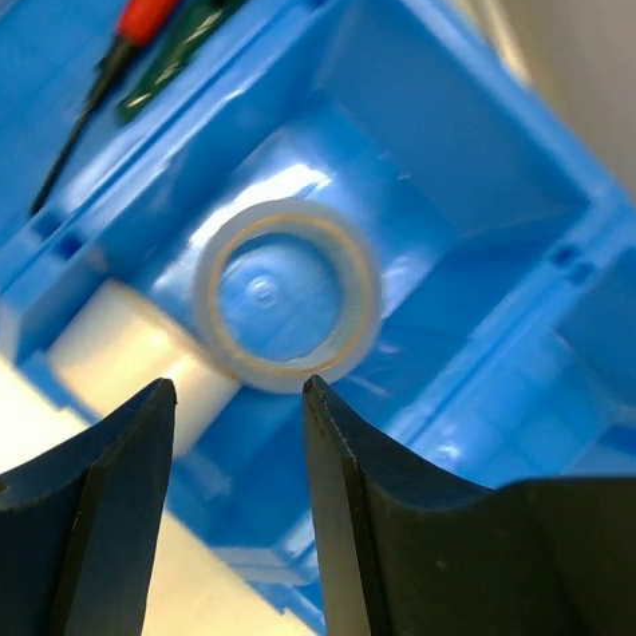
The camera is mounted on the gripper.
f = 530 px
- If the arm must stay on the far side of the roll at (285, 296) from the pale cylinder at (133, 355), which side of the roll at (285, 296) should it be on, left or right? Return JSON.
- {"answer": "right"}
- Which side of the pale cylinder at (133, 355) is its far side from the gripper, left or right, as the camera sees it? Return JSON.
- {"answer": "left"}
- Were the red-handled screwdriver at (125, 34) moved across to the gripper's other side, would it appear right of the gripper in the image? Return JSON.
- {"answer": "yes"}
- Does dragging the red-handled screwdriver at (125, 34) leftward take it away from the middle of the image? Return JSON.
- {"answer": "yes"}
